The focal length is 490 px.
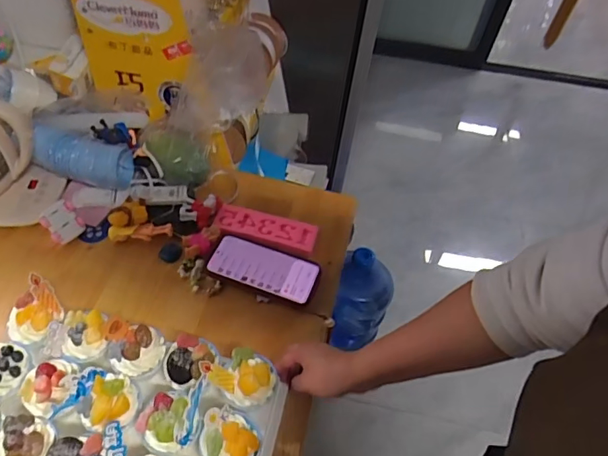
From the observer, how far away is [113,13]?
0.71m

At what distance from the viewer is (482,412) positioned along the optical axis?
1.35 m

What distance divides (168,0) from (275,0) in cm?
78.6

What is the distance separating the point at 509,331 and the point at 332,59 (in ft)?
4.59

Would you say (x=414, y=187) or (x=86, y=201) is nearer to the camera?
(x=86, y=201)

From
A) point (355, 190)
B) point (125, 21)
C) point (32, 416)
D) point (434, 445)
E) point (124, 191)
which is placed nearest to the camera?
point (32, 416)

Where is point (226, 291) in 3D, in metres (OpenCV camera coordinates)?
(-0.114, 0.094, 0.712)

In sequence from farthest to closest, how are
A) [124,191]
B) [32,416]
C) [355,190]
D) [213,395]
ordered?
[355,190] > [124,191] > [213,395] > [32,416]

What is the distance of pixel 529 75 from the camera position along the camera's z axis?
2.48 m

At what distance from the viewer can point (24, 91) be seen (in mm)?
749

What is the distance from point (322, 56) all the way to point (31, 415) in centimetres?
142.6

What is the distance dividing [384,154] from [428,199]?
246 millimetres

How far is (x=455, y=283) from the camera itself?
66.16 inches

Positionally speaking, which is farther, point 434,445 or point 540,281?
point 434,445

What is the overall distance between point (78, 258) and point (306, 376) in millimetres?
392

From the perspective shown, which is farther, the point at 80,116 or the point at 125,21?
the point at 80,116

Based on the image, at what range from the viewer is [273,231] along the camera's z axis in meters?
0.79

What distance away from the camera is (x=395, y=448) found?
4.366 feet

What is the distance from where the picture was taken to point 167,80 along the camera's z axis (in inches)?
30.73

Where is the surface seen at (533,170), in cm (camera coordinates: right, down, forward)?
(98.1, -24.8, 217.0)

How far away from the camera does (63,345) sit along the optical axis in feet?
1.86

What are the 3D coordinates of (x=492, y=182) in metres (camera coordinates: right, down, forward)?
(0.773, -0.186, 2.071)

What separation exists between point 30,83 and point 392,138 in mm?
1519
